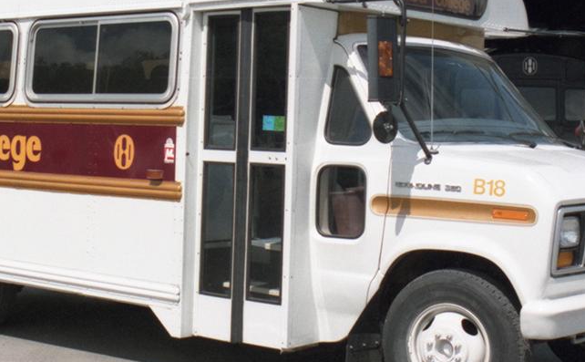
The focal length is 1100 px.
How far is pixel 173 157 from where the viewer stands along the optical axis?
711 centimetres

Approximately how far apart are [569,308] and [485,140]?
1268 mm

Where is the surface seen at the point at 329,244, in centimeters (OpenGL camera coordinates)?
(22, -39, -667)

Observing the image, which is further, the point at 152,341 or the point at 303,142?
the point at 152,341

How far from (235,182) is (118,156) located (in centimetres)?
100

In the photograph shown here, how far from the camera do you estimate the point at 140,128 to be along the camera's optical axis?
7316mm

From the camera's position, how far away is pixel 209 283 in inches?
278

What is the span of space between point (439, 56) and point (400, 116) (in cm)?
69

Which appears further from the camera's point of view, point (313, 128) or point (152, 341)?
point (152, 341)

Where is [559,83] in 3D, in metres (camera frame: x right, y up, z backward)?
(4.50, 1.65, -18.66)

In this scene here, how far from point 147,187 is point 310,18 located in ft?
5.28

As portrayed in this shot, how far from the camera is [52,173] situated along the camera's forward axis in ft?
25.9

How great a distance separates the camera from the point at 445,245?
615 centimetres

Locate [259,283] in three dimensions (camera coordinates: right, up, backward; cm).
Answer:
(-21, -63, -681)

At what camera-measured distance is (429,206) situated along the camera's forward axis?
622cm

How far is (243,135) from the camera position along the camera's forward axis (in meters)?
6.88

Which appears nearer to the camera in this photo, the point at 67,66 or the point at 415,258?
the point at 415,258

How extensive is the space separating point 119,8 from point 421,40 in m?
2.08

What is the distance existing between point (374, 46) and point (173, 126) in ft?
5.53

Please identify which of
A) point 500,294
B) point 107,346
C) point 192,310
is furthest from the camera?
point 107,346

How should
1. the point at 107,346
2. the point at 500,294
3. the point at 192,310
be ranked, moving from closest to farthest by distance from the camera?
the point at 500,294, the point at 192,310, the point at 107,346

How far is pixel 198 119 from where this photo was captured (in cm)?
708

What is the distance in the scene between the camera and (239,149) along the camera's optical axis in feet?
22.6
